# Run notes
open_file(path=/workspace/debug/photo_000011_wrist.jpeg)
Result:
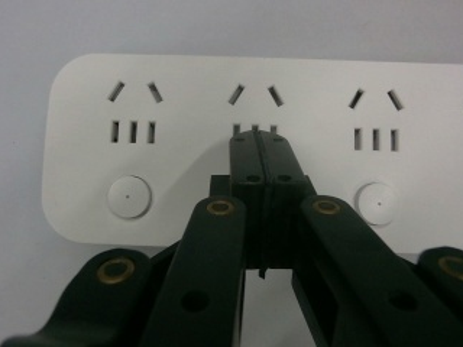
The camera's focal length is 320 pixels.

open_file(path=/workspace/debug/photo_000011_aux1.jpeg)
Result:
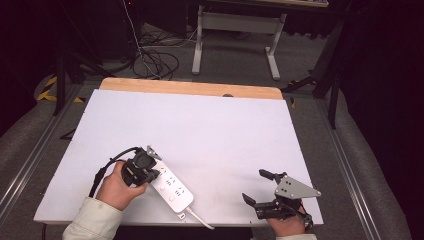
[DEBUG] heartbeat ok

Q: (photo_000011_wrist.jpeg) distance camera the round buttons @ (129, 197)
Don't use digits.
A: Eleven centimetres.
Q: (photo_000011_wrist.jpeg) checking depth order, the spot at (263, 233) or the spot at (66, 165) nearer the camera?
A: The spot at (263, 233).
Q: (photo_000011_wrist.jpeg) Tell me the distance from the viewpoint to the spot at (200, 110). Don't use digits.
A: Eleven centimetres.
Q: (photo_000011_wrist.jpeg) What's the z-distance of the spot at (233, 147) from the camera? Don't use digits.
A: Nine centimetres.
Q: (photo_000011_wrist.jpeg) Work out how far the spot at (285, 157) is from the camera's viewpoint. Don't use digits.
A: Nine centimetres.
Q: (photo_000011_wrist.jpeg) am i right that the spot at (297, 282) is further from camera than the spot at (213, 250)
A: Yes.
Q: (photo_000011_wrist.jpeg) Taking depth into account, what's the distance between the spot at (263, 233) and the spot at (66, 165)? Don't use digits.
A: Seven centimetres.
